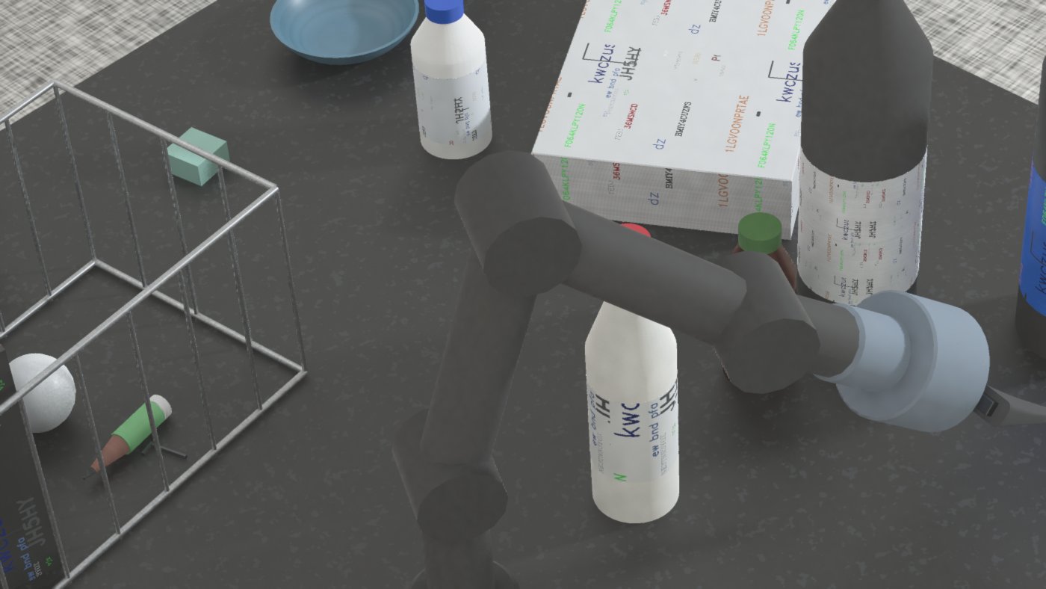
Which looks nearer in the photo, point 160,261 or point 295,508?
point 295,508

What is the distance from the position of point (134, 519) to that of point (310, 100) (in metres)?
0.480

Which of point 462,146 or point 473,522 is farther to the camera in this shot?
point 462,146

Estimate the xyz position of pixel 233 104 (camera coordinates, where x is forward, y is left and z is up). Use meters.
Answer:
(2.064, 0.241, 0.158)

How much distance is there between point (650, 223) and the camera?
1921mm

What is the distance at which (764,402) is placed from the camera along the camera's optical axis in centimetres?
177.2

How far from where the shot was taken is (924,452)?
5.668 feet

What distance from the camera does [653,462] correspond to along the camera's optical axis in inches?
65.22

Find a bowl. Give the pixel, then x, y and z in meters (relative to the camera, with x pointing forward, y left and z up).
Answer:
(342, 28), at (2.129, 0.155, 0.228)

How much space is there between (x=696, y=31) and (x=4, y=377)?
27.25 inches

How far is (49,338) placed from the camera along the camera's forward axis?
1.863 m

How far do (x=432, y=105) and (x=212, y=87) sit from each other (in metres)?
0.225

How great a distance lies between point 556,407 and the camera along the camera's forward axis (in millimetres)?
1780

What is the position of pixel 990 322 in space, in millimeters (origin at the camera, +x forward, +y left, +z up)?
(1821, -343, -21)

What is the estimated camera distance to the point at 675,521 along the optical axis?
5.553ft

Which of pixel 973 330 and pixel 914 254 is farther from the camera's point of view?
pixel 914 254

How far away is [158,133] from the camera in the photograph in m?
1.750

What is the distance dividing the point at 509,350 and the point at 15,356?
548 mm
